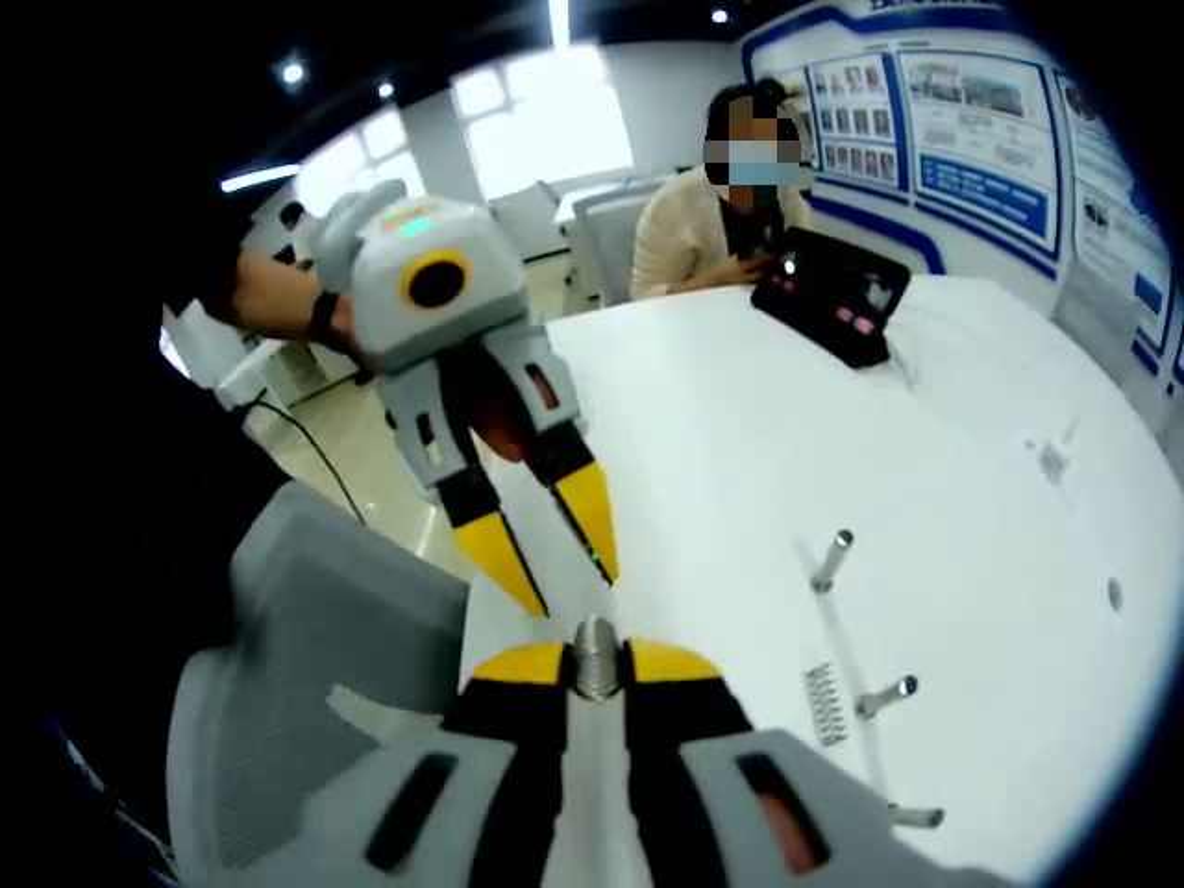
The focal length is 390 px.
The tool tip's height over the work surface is 11.5 cm.
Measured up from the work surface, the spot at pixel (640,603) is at 0.0 cm.
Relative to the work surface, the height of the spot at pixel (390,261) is 23.4 cm.
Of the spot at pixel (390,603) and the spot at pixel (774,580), the spot at pixel (774,580) is lower.
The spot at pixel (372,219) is 25.4 cm above the work surface.
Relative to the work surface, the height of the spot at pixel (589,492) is 13.2 cm.
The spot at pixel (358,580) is 6.6 cm above the work surface.
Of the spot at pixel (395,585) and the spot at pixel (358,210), the spot at pixel (358,210) is higher.
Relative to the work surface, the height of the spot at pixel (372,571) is 6.4 cm.
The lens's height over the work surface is 24.5 cm.
